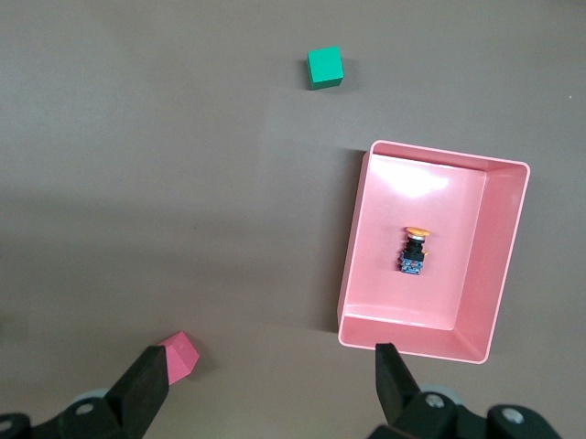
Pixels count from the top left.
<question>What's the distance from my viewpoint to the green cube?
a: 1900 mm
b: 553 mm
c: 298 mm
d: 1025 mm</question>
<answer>b</answer>
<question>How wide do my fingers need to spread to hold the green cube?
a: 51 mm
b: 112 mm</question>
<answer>a</answer>
